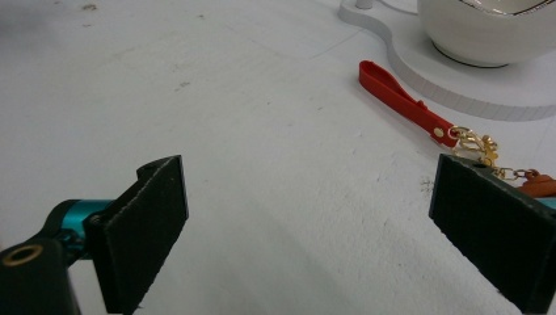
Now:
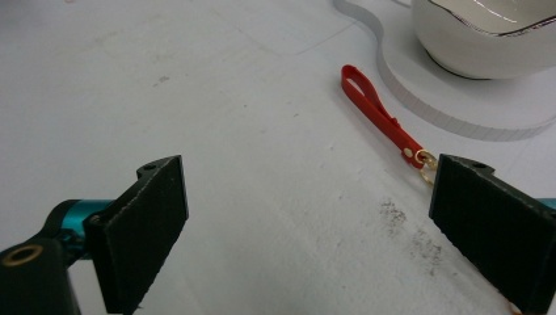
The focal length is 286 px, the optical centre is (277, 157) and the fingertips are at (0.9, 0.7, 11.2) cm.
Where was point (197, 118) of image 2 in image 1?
[222, 116]
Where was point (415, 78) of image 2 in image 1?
[430, 69]
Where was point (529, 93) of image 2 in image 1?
[541, 77]
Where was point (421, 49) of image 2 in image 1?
[430, 46]
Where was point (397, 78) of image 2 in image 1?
[414, 70]
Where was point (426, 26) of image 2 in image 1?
[435, 19]
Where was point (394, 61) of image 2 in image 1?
[406, 56]
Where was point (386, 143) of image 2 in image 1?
[412, 128]
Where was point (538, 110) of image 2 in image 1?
[554, 90]
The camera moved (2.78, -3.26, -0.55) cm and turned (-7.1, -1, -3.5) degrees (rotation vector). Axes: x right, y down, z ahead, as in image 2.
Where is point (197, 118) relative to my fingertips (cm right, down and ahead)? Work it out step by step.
Same point in image 1: (222, 116)
Lens distortion: small
With the camera's turn undone = (222, 116) rotated by (7.1, 1, 3.5) degrees = (230, 76)
Shift in y = 76 - 118 = -42 px
Pixels from centre = 76 - 157 = -81 px
Depth = (focal length * move down - pixels from centre * move ahead) / shift = (286 * (-3.26) - (-81) * (-0.55)) / (-42) = (-932.36 - 44.55) / (-42) = -976.91 / (-42) = 23.3 cm
Right of the camera = (x - centre x) * depth / focal length = (197 - 277) * 23.3 / 286 = -6.5 cm
Down from the camera = (y - centre y) * depth / focal length = (118 - 157) * 23.3 / 286 = -3.2 cm
Offset = (right, down, depth) - fingertips = (-6.5, -3.2, 23.3) - (0.9, 0.7, 11.2) = (-7.4, -3.9, 12.1) cm
If I closed now, would that point be between the fingertips? no
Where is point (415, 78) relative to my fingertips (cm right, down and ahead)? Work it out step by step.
Same point in image 1: (430, 69)
Lens distortion: small
With the camera's turn undone = (430, 69) rotated by (7.1, 1, 3.5) degrees = (450, 38)
Shift in y = 38 - 78 = -40 px
Pixels from centre = 38 - 157 = -119 px
Depth = (focal length * move down - pixels from centre * move ahead) / shift = (286 * (-3.26) - (-119) * (-0.55)) / (-40) = (-932.36 - 65.45) / (-40) = -997.81 / (-40) = 24.9 cm
Right of the camera = (x - centre x) * depth / focal length = (415 - 277) * 24.9 / 286 = 12.0 cm
Down from the camera = (y - centre y) * depth / focal length = (78 - 157) * 24.9 / 286 = -6.9 cm
Offset = (right, down, depth) - fingertips = (12.0, -6.9, 24.9) - (0.9, 0.7, 11.2) = (11.1, -7.6, 13.7) cm
If I closed now, would that point be between the fingertips? no
